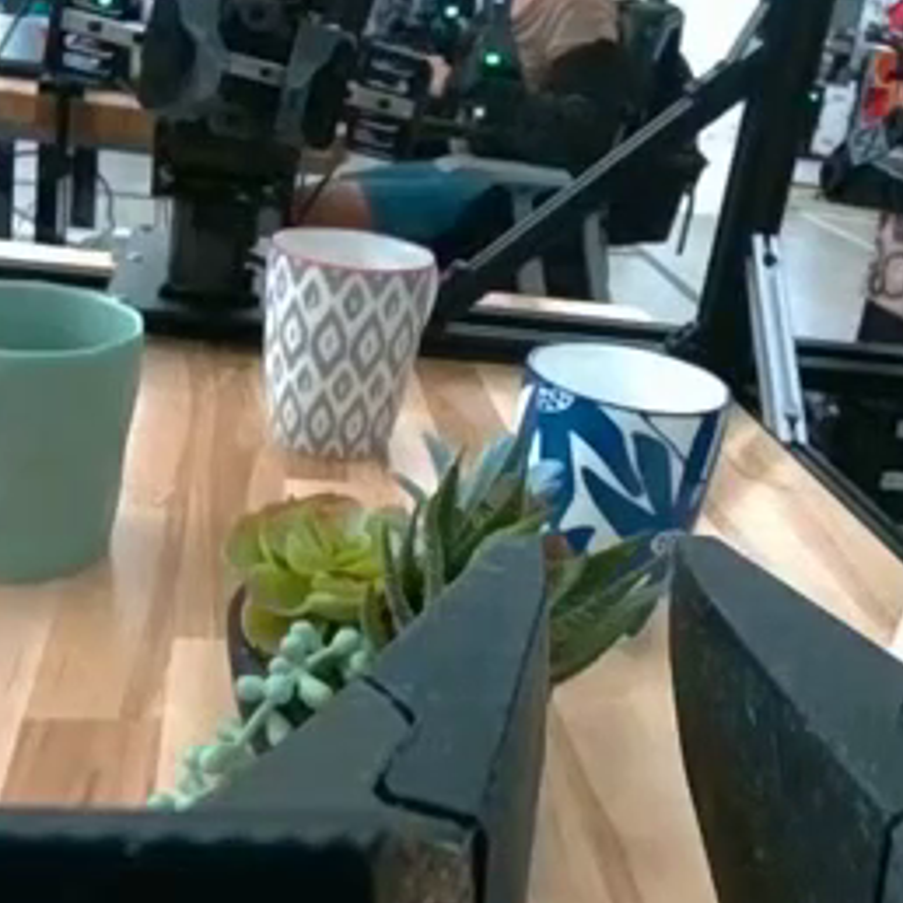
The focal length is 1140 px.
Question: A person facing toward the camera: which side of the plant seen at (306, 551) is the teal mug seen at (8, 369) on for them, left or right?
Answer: right

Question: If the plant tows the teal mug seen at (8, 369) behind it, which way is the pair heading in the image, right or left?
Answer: right

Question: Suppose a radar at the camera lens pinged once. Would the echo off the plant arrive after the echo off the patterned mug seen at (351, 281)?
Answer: no

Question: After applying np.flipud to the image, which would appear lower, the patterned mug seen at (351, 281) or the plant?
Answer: the patterned mug

